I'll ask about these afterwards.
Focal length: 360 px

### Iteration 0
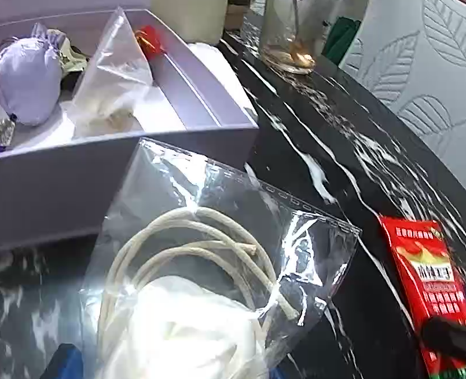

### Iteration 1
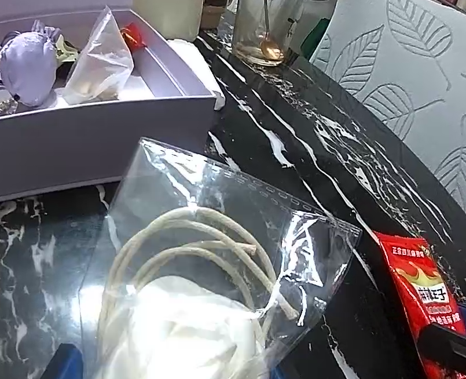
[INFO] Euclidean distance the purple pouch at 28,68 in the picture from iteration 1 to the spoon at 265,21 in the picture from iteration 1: 28.9 cm
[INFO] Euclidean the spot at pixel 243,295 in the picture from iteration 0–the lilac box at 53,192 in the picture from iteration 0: 9.8 cm
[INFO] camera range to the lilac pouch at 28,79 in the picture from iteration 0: 19.3 cm
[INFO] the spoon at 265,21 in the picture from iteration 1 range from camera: 41.0 cm
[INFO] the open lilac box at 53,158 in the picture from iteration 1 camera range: 18.6 cm
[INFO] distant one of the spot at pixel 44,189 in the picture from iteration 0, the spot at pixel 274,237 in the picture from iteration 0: The spot at pixel 44,189 in the picture from iteration 0
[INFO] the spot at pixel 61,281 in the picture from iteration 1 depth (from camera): 15.8 cm
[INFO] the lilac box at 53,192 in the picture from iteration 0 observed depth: 14.6 cm
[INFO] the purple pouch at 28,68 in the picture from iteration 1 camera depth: 22.8 cm
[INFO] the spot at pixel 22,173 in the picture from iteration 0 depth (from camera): 13.1 cm
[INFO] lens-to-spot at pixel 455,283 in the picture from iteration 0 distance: 19.9 cm
